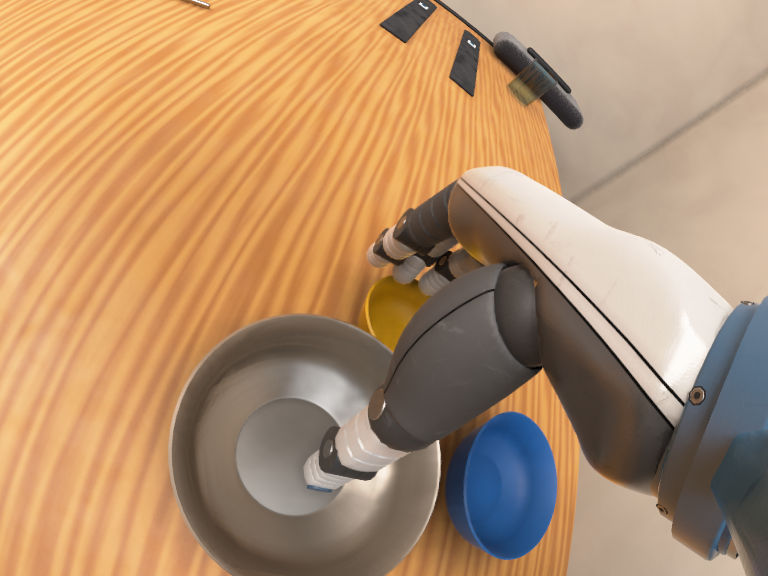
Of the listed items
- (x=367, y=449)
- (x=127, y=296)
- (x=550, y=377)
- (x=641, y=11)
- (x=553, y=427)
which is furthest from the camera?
(x=641, y=11)

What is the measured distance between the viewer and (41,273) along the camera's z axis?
174 mm

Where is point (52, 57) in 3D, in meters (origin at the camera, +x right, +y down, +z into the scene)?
(-0.329, -0.229, 0.214)

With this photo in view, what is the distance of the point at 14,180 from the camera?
0.570 ft

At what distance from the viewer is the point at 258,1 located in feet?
1.406

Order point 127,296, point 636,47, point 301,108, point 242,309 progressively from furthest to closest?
point 636,47 → point 301,108 → point 242,309 → point 127,296

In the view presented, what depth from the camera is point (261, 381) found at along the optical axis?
0.751ft

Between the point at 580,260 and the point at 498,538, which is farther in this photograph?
the point at 498,538

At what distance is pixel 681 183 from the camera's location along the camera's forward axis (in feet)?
3.861

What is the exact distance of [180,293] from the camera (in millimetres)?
232

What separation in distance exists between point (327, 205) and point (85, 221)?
0.698 feet

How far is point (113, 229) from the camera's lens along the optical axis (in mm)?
216

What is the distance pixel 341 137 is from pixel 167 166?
0.199 meters

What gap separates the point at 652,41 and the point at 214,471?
6.087ft

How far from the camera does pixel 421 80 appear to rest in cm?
58.4

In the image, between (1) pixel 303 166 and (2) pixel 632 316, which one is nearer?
(2) pixel 632 316

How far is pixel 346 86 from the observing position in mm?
445

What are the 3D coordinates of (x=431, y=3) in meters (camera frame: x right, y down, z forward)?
(0.145, -0.866, 0.903)

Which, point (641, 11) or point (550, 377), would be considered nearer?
point (550, 377)

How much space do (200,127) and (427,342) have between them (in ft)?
0.993

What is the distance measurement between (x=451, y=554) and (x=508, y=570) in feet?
0.284

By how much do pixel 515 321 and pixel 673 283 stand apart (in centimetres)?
4.4

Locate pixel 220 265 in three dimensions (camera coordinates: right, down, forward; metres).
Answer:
(-0.121, -0.017, 0.258)
